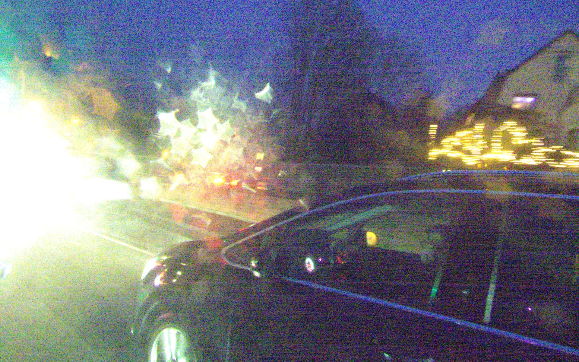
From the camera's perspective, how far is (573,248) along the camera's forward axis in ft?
3.54

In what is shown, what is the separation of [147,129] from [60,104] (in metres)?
11.2

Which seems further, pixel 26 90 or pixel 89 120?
pixel 26 90

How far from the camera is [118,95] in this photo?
2084 cm

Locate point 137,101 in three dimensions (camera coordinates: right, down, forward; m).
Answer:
(-10.99, -6.04, 21.32)

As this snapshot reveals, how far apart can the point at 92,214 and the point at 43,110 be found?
23.8m

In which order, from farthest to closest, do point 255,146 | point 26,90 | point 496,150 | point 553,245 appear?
point 255,146 → point 26,90 → point 496,150 → point 553,245

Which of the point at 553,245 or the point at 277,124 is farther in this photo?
the point at 277,124

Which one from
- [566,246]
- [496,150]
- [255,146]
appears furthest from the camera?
[255,146]

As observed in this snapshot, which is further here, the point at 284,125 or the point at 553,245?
the point at 284,125

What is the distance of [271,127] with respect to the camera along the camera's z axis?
3321 cm

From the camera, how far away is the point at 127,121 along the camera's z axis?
23.0 m

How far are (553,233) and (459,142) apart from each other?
568 inches

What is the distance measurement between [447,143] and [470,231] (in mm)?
14141

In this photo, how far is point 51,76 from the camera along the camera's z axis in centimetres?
2565

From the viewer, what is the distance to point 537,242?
1.12 m

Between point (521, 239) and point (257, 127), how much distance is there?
3280 cm

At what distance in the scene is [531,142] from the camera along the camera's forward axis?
1231cm

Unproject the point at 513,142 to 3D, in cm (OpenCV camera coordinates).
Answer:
(909, -183, 1216)

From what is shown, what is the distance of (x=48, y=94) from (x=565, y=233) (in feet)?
112

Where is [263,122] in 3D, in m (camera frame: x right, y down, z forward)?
(-2.90, -6.67, 31.19)

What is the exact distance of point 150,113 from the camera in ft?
71.5

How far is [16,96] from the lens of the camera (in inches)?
964
